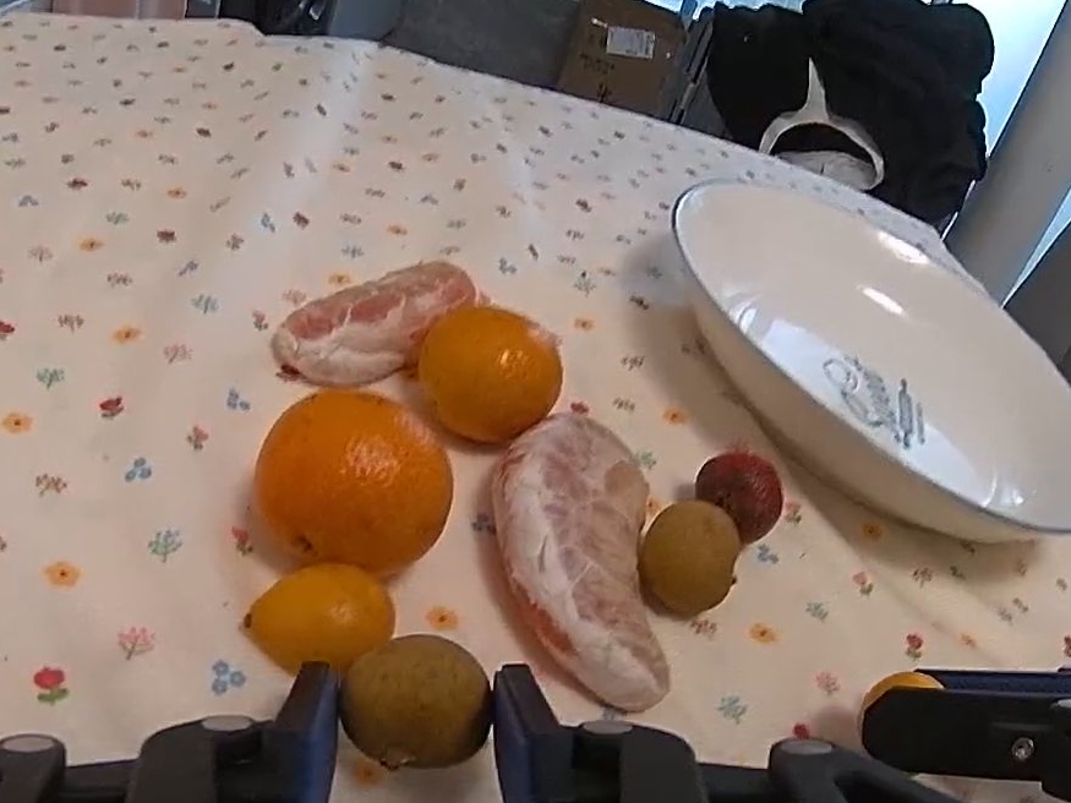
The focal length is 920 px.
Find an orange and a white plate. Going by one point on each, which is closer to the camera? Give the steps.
Orange: pixel (351, 478), depth ≈ 18.8 cm
White plate: pixel (874, 356), depth ≈ 35.4 cm
Comparison: 18.8 < 35.4
Closer: orange
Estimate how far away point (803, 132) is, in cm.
109.9
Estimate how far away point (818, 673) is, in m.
0.222
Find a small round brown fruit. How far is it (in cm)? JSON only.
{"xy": [738, 484], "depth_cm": 24.1}
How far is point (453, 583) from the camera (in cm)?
21.6
